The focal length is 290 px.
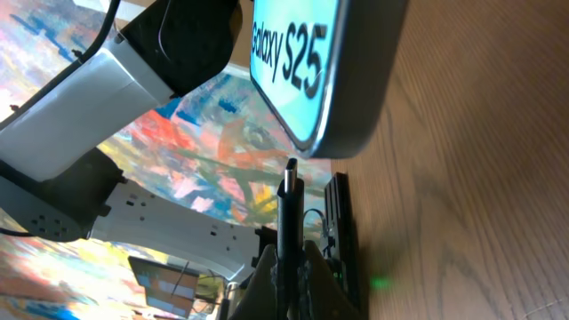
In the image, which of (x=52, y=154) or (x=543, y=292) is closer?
(x=543, y=292)

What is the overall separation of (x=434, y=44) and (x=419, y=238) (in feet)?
0.864

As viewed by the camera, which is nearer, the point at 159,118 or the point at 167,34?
the point at 167,34

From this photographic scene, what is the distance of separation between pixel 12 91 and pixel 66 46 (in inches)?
12.41

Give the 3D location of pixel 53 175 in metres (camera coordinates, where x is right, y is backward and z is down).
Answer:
(-0.209, -0.261, 0.016)

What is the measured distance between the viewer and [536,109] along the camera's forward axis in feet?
0.780

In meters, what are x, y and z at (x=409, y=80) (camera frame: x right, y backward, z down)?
(0.193, -0.434, -0.118)

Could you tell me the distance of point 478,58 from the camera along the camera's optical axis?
0.313 m

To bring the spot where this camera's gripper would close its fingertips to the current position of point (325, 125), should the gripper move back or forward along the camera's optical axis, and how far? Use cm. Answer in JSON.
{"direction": "back", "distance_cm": 5.8}

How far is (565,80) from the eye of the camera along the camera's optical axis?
223 mm

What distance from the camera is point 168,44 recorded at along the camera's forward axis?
0.181m

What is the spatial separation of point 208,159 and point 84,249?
4.777 ft

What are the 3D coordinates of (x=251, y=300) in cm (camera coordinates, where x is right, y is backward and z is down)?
(-0.7, -6.4, 3.2)

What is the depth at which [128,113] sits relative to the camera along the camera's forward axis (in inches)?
8.72

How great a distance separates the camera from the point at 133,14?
71.0cm

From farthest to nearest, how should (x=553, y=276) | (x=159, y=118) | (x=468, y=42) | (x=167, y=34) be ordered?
(x=159, y=118) → (x=468, y=42) → (x=553, y=276) → (x=167, y=34)

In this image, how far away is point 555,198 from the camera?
208 millimetres

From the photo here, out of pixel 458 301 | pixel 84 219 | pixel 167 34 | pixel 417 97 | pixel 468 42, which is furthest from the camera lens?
pixel 417 97

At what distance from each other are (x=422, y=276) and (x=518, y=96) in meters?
0.201

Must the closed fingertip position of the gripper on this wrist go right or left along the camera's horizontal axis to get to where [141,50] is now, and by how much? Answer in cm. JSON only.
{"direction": "left", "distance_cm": 9.1}

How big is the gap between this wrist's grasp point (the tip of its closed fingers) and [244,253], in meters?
0.292

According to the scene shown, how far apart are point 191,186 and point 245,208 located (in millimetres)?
268

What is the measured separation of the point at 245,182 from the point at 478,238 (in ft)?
3.318

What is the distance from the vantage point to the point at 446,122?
33.6 cm

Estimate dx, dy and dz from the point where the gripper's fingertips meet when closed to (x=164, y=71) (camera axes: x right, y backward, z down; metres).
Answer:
(-0.078, -0.098, -0.093)

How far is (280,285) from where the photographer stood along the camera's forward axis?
7.0 cm

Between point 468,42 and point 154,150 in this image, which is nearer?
point 468,42
